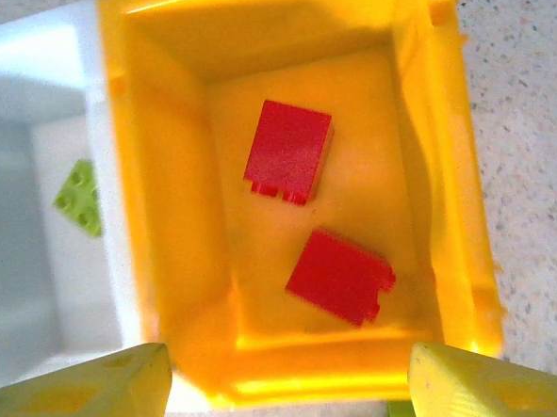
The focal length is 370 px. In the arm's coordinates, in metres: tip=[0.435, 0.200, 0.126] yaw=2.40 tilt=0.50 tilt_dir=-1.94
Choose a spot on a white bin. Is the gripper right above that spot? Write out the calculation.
White bin: at (37, 89)
Going straight down, the gripper lands at: (320, 301)
Offset right in the picture ~ -0.137 m
Offset up in the picture ~ 0.102 m
Picture right, in the arm's axes = (cos(yaw), sin(yaw)) = (cos(2.40), sin(2.40)) = (-0.737, 0.675)
Picture up, in the arm's axes = (-sin(yaw), cos(yaw)) = (-0.675, -0.737)
Move = offset right * picture right + offset up * picture up = -0.137 * (-0.737, 0.675) + 0.102 * (-0.675, -0.737) = (0.032, -0.168) m
New position = tip + move = (0.435, 0.200) + (0.032, -0.168) = (0.467, 0.032) m
Distance to move = sqrt(0.032**2 + (-0.168)**2) = 0.171 m
Lined up (within 0.02 m)? 0.171 >= 0.02, so no
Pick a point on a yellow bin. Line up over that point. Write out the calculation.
Yellow bin: at (456, 184)
Going straight down, the gripper lands at: (320, 301)
Offset right in the picture ~ 0.048 m
Offset up in the picture ~ 0.047 m
Picture right, in the arm's axes = (cos(yaw), sin(yaw)) = (cos(2.40), sin(2.40)) = (-0.737, 0.675)
Picture up, in the arm's axes = (-sin(yaw), cos(yaw)) = (-0.675, -0.737)
Move = offset right * picture right + offset up * picture up = 0.048 * (-0.737, 0.675) + 0.047 * (-0.675, -0.737) = (-0.067, -0.002) m
New position = tip + move = (0.435, 0.200) + (-0.067, -0.002) = (0.368, 0.198) m
Distance to move = sqrt((-0.067)**2 + (-0.002)**2) = 0.067 m
Lined up before the move (within 0.02 m)? 0.067 >= 0.02, so no
